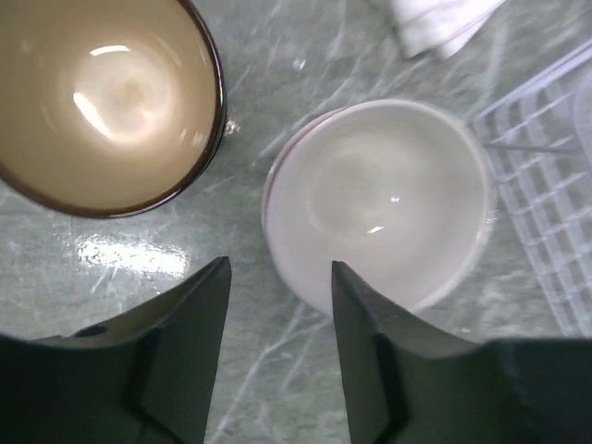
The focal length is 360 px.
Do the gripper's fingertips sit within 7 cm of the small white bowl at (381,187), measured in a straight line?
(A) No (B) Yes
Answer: (A)
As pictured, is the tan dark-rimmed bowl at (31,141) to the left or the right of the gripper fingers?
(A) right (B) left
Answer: (B)
